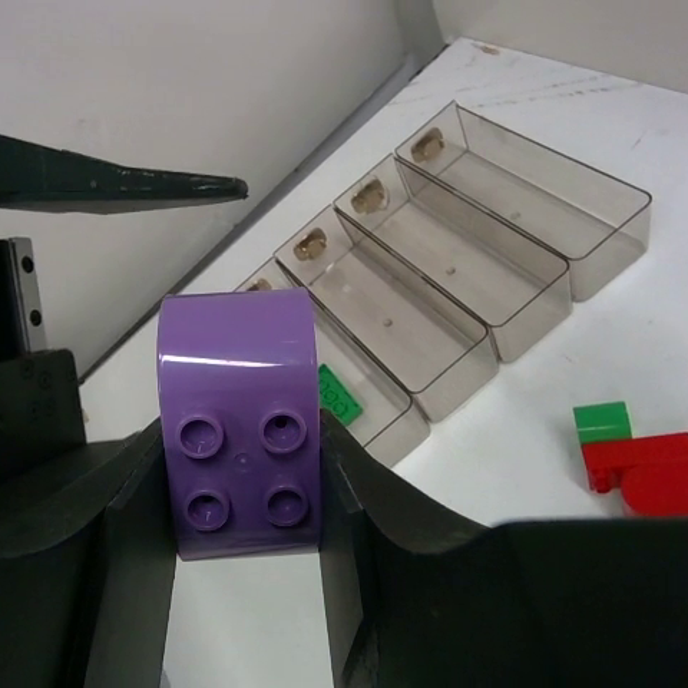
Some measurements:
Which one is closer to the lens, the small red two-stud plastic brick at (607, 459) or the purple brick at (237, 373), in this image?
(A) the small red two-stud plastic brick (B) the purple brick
B
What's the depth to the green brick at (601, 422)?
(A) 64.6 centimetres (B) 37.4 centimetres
B
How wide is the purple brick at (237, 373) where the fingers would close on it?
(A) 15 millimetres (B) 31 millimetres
B
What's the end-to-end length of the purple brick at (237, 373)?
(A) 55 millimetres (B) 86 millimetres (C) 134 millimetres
A
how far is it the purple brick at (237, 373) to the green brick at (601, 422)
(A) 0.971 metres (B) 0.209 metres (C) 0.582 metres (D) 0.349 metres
D
